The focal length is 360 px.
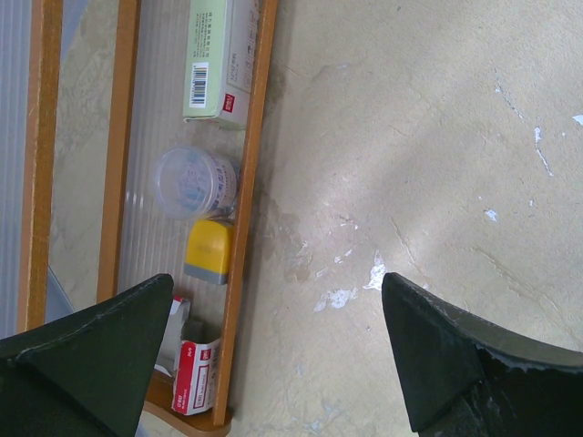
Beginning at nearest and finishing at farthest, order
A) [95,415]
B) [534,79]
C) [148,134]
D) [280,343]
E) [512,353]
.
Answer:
[512,353] → [95,415] → [534,79] → [280,343] → [148,134]

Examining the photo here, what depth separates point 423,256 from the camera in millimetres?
248

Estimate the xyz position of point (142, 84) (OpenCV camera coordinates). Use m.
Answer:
(-0.161, -0.144, 0.369)

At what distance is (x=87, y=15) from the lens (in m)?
0.411

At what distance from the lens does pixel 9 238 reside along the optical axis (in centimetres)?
53.3

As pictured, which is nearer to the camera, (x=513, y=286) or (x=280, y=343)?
(x=513, y=286)

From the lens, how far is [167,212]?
288 mm

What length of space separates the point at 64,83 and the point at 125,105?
0.527 ft

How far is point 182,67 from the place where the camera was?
0.344 meters

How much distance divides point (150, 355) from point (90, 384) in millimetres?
37

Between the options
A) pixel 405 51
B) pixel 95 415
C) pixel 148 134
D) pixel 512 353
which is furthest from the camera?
pixel 148 134

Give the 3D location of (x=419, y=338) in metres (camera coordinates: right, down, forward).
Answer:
(0.036, 0.034, 0.104)

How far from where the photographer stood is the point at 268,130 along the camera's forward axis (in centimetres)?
30.2

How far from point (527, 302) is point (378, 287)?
9.5 centimetres

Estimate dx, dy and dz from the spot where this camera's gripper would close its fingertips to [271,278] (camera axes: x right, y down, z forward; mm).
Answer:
(-13, 24, 158)

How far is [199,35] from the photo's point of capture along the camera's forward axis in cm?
25.7

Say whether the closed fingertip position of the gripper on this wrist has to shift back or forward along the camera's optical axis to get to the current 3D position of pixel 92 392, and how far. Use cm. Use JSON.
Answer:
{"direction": "back", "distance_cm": 6.0}

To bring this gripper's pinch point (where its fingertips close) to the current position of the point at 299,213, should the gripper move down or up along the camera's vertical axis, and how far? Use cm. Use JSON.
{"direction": "up", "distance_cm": 3.1}

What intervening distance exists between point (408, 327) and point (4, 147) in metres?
0.593

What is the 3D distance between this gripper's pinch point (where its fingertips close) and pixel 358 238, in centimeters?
13.3

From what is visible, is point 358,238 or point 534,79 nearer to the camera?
point 534,79

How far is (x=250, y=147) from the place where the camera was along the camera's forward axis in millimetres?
280

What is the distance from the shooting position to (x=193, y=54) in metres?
0.260

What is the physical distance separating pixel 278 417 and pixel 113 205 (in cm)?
26.3

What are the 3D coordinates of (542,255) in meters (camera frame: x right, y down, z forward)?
(0.151, 0.021, 0.215)

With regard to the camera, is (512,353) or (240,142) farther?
(240,142)

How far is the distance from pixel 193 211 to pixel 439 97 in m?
0.200
